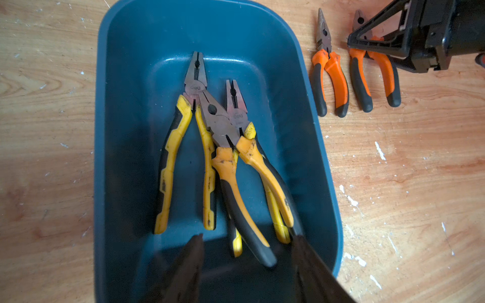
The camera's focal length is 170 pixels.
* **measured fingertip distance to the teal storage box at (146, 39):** 0.18 meters
